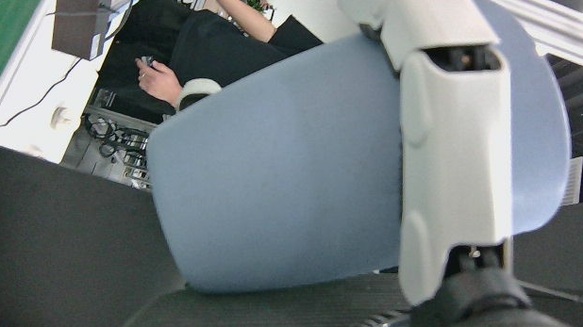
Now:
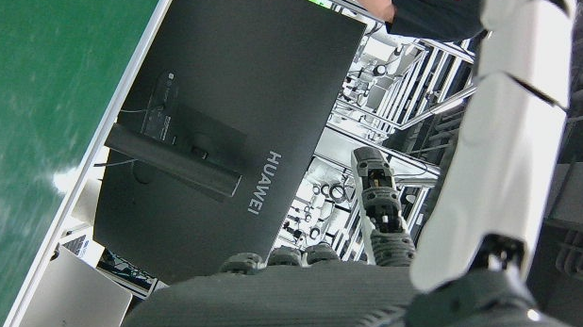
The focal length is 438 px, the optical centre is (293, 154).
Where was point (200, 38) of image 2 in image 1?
[12, 242]
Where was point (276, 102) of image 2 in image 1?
[116, 307]
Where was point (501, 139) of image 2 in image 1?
moved
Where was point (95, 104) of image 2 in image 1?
out of view
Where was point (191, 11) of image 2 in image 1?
out of view
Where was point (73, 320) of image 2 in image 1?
out of view
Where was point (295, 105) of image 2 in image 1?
[140, 307]
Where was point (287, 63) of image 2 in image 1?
[123, 261]
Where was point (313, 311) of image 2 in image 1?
on the gripper
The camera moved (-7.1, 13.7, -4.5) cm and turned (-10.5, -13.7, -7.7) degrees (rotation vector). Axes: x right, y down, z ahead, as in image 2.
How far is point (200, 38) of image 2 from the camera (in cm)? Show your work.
In image 1: (12, 242)
Lens distortion: small
Without the rotation = (12, 242) rotated by (10.5, 13.7, 7.7) degrees = (142, 128)
Shift in y = 128 − 38 = 90 px
Pixels from centre = 128 − 154 = -26 px
Depth = (focal length × move down − pixels from centre × move ahead) ÷ shift = (438 × 13.7 − (-26) × (-4.5)) ÷ 90 = (6000.6 − 117) ÷ 90 = 5883.6 ÷ 90 = 65.4 cm
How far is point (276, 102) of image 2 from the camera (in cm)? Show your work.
In image 1: (116, 307)
Lens distortion: small
Without the rotation = (116, 307) rotated by (10.5, 13.7, 7.7) degrees = (222, 199)
Shift in y = 199 − 102 = 97 px
Pixels from centre = 199 − 154 = 45 px
Depth = (focal length × move down − pixels from centre × move ahead) ÷ shift = (438 × 13.7 − 45 × (-4.5)) ÷ 97 = (6000.6 − (-202.5)) ÷ 97 = 6203.1 ÷ 97 = 63.9 cm
